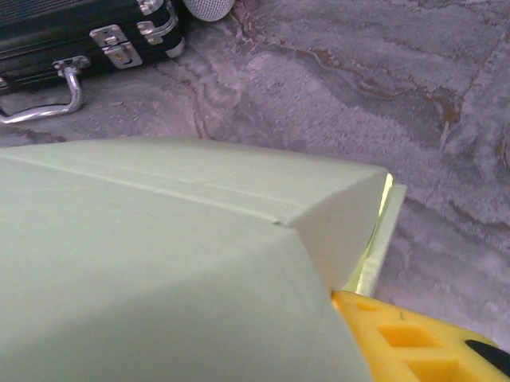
Prompt: Does the black case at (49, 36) lie on the left-hand or right-hand side of the gripper?
Response: left

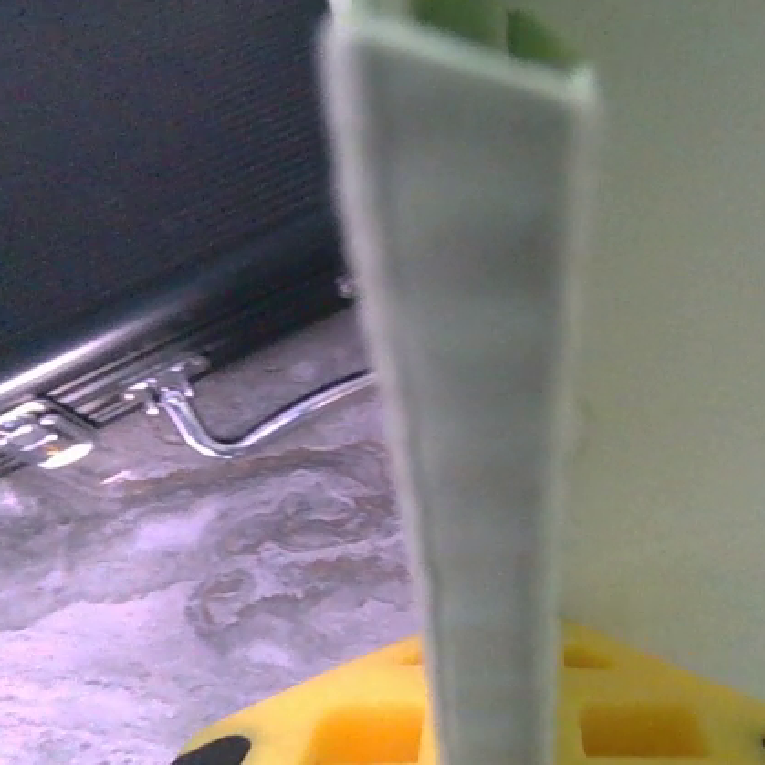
Prompt: Does the metal handle lie on the left-hand or right-hand side of the gripper?
Response: left

